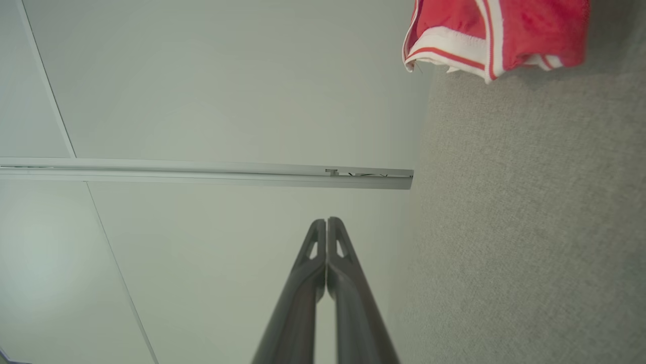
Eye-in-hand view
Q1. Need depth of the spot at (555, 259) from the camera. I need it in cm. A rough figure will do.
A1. Somewhere near 14 centimeters.

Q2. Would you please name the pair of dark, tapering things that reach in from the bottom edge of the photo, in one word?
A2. Gripper

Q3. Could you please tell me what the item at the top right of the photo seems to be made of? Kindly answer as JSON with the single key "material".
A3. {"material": "fabric"}

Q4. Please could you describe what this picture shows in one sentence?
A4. A dark two-fingered gripper reaches into view in front of pale panels with a metallic strip between them, beside a speckled grey surface where a piece of red cloth with white trim lies.

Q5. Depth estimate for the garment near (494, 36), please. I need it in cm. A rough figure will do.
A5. Estimated at 15 centimeters.

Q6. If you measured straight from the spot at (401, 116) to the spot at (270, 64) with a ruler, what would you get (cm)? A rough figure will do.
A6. Best guess: 37 centimeters.

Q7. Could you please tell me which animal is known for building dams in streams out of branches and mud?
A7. Beavers are known for building dams out of branches and mud.

